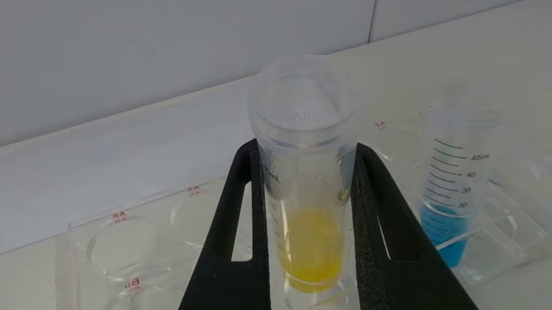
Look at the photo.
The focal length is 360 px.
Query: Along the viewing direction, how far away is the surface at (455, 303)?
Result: 6.7 centimetres.
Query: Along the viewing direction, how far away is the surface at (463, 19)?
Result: 41.9 centimetres.
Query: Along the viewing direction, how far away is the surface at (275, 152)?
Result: 10.8 centimetres.
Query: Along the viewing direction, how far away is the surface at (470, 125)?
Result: 14.2 centimetres.
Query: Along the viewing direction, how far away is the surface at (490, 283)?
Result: 21.1 centimetres.
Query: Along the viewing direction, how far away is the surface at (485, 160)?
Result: 14.4 centimetres.
